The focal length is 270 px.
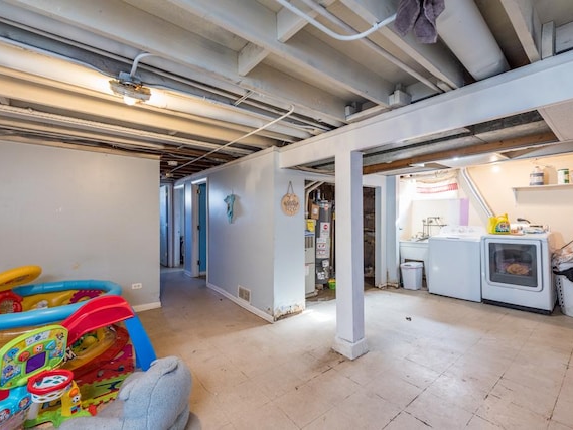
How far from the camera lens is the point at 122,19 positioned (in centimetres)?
135

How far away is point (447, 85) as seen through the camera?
1.86 m

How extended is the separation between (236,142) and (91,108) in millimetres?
1491

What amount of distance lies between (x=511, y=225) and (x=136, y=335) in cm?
518

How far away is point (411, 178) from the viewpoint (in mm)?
5596

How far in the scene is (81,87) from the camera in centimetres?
188

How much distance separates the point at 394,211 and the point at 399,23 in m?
4.23

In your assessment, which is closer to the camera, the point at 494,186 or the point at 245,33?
the point at 245,33

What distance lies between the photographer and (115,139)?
3201mm

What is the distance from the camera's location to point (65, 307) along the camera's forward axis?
2.06 meters

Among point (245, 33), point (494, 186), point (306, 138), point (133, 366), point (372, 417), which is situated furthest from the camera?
point (494, 186)

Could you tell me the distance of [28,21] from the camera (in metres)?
1.32

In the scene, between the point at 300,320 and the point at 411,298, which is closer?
the point at 300,320

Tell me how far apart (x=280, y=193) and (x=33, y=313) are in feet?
8.37

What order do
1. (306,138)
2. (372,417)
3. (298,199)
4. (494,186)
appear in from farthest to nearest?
(494,186), (298,199), (306,138), (372,417)

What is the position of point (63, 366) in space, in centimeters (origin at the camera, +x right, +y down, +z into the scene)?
(-177, 120, 214)

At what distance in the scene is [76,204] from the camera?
3484 mm

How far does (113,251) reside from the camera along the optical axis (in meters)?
3.71

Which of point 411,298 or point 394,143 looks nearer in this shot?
point 394,143

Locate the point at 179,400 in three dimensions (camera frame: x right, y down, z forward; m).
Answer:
(-0.63, 1.10, 1.60)

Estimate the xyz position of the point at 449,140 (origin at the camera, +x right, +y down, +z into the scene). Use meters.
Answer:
(1.55, -0.71, 2.54)

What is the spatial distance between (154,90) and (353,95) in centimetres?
161

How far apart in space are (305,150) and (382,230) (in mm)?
2565
